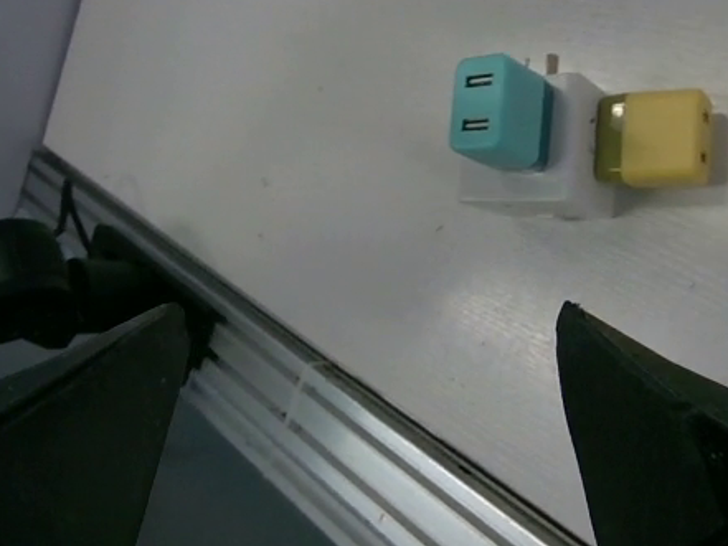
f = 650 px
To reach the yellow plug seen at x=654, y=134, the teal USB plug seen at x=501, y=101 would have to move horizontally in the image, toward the right.
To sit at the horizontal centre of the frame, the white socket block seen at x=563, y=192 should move left.
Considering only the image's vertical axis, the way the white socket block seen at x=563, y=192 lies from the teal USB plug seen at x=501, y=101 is down.
